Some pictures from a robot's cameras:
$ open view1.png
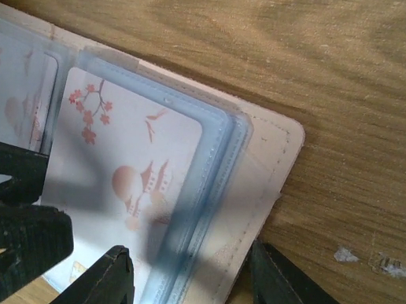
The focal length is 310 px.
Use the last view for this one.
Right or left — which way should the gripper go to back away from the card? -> Right
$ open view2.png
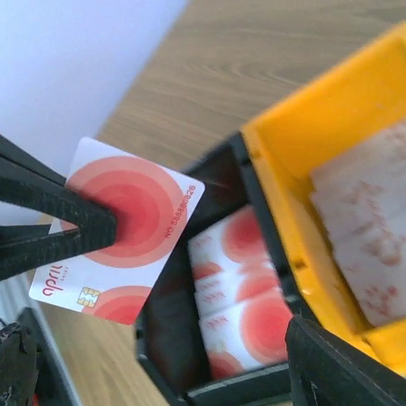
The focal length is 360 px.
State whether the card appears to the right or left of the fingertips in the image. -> Left
